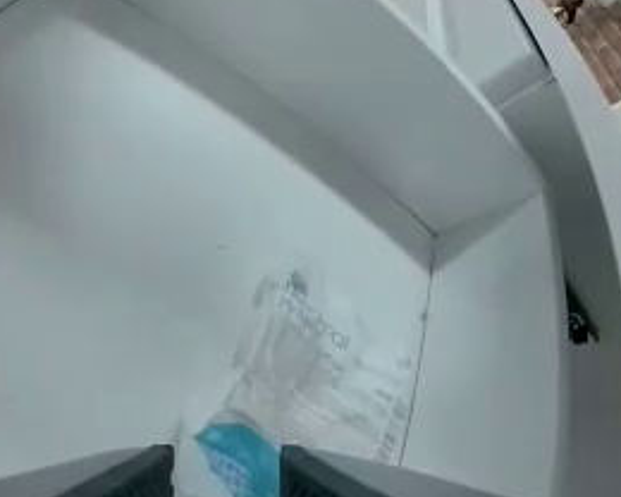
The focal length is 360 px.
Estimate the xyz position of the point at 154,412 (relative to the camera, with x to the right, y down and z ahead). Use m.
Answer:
(-0.055, 0.061, 0.115)

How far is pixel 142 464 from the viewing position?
8.4 cm

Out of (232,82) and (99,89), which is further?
(232,82)

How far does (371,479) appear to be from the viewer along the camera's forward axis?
0.084 metres

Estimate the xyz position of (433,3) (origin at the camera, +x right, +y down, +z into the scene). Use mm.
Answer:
(146, -267, 364)

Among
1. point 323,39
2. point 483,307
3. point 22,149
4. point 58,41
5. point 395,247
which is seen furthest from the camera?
point 395,247

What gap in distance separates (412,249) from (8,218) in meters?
0.228

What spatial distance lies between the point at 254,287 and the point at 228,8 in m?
0.142

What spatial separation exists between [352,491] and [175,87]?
18.3 centimetres

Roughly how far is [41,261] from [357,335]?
0.148 metres

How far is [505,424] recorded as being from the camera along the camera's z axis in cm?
14.9

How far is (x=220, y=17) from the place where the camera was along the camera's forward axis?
16.9 centimetres

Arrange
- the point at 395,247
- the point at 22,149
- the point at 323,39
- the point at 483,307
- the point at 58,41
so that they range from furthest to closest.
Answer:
the point at 395,247 > the point at 483,307 > the point at 323,39 > the point at 58,41 > the point at 22,149

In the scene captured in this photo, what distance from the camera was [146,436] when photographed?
11.0 cm

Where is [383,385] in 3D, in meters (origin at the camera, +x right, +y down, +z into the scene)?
(0.039, 0.069, 0.179)

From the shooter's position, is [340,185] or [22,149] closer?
[22,149]

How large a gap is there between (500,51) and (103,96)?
22.7cm

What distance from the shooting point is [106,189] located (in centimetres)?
12.9

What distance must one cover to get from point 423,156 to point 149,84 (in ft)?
0.522

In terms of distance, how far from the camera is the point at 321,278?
18.7cm

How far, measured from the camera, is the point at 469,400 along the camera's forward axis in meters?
0.172

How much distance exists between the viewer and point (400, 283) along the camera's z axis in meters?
0.227
